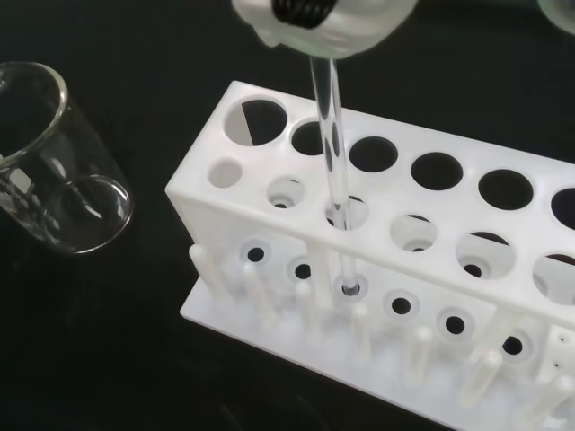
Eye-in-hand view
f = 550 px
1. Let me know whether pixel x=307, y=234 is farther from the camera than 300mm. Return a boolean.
false
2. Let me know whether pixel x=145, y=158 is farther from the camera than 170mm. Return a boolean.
true
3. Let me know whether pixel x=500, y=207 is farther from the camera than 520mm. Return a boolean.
false
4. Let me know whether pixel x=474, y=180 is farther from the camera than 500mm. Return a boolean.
false
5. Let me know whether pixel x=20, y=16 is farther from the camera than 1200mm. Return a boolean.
false
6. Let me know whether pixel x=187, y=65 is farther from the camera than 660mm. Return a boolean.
false
